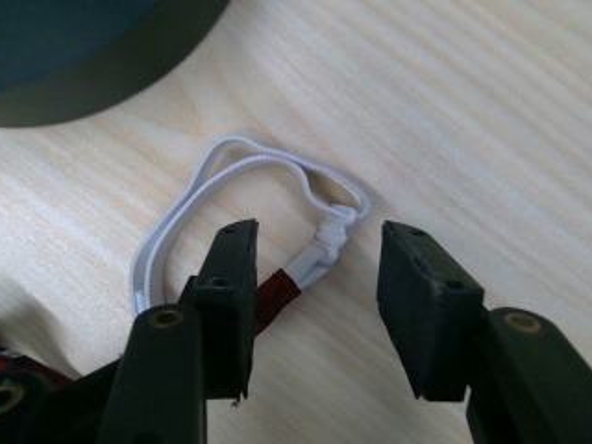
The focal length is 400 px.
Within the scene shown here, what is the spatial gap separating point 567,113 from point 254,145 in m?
0.099

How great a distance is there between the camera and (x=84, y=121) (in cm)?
12.3

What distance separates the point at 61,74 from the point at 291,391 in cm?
10.9

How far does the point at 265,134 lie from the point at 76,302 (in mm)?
79

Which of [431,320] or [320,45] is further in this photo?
[320,45]

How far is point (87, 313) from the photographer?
4.80 inches

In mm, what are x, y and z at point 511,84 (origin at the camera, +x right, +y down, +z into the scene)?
(68, -44, 129)

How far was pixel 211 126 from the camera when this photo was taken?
0.125m

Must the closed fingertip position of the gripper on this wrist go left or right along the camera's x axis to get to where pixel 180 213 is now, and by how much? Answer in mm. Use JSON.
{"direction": "left", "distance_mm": 39}

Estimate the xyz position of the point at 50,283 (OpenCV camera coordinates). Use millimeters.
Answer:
(-76, 19, 122)

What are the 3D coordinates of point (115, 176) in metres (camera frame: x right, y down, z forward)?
(-0.056, -0.014, 0.123)

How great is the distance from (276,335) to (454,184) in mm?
73

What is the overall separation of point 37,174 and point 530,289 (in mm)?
158

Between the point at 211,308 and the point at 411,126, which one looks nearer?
the point at 211,308

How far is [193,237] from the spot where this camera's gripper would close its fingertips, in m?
0.038

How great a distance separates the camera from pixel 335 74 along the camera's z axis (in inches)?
5.00

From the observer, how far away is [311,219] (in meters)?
0.126

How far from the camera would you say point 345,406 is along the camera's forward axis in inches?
4.91

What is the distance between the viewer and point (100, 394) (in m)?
0.061

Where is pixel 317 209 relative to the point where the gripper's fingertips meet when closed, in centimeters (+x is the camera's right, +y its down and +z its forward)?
(0.3, -1.0, 1.3)

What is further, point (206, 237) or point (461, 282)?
point (206, 237)

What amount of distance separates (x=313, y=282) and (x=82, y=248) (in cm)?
7.2

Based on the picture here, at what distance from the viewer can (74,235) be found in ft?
0.401

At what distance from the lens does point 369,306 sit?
4.95 inches

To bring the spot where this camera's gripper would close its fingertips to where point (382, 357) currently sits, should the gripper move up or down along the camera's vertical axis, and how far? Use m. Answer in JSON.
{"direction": "down", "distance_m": 0.036}
